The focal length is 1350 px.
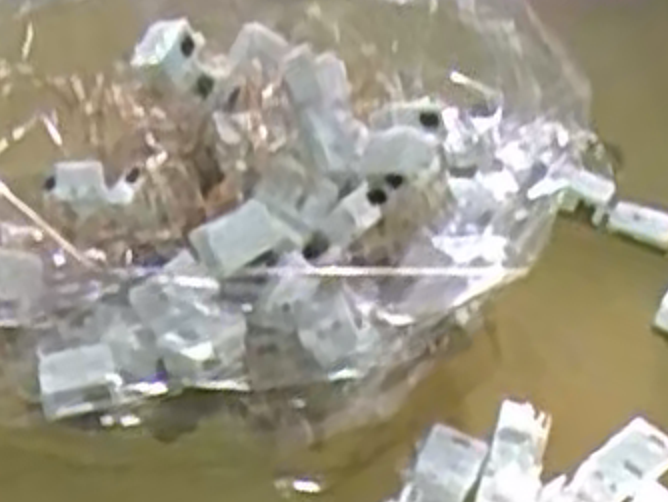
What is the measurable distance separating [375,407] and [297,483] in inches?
1.63

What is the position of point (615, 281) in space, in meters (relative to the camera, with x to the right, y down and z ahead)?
(0.113, 0.013, 0.557)

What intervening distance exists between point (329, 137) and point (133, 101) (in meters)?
0.075

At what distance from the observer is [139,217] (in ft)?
1.535

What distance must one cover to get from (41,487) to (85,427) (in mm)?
27

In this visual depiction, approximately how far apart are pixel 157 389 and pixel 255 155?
0.092 m

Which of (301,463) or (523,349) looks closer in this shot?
(301,463)

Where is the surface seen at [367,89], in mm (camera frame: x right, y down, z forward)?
(13, -63, 538)

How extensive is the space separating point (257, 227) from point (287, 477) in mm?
90

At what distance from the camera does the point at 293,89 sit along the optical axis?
50.2 centimetres

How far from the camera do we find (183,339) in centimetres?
44.0

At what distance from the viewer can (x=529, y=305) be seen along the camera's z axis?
526mm

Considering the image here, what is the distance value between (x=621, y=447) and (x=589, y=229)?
0.131 m

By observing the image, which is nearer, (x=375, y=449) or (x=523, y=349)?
(x=375, y=449)

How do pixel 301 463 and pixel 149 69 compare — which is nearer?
pixel 301 463

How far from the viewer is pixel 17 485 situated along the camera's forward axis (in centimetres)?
41.4

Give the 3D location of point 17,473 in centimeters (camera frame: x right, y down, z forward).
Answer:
(-10.0, 7.0, 41.9)

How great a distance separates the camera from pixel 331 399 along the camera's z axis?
17.67 inches

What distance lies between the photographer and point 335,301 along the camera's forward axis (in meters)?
0.450

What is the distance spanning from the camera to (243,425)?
1.459 feet

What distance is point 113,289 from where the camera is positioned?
1.589ft
